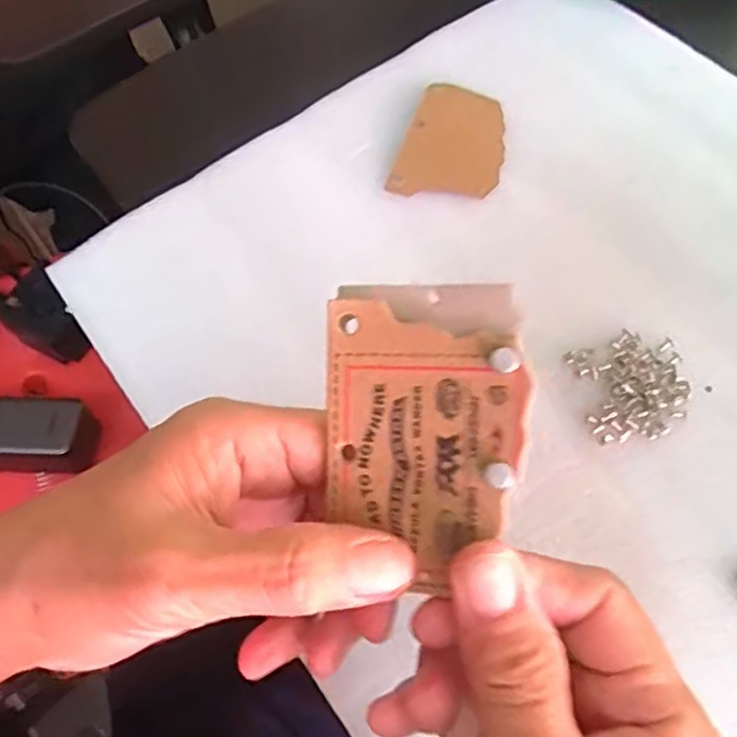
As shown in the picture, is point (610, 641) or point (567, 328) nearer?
point (610, 641)

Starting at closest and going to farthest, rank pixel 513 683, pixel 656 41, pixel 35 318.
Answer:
1. pixel 513 683
2. pixel 656 41
3. pixel 35 318

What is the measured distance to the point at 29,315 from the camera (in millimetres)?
660

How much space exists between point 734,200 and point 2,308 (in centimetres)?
61.9

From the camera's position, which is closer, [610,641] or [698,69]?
[610,641]

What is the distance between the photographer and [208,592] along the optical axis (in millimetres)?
168

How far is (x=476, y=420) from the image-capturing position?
184 millimetres

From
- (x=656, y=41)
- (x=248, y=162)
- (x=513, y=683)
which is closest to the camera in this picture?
(x=513, y=683)

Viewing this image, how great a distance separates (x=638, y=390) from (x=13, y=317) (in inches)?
22.97

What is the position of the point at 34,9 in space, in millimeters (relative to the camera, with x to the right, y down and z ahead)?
(-348, -374, 716)

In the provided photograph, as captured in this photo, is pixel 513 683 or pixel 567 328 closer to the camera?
pixel 513 683

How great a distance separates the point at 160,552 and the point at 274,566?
2.8 centimetres

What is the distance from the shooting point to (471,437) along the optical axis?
18.4cm

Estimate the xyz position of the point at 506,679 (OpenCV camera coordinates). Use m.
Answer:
(0.033, 0.074, 0.164)

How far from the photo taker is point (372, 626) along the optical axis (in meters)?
0.19

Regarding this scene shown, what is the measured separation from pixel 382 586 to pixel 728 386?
20.5 centimetres

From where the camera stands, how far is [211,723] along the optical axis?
0.35m

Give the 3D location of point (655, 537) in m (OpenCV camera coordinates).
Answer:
(0.115, 0.068, 0.277)

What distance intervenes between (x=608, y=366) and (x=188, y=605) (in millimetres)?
218

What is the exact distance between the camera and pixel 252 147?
0.38 m

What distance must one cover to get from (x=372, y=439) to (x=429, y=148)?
0.23 meters

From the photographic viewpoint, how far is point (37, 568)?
173mm

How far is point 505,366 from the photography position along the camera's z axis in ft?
0.60
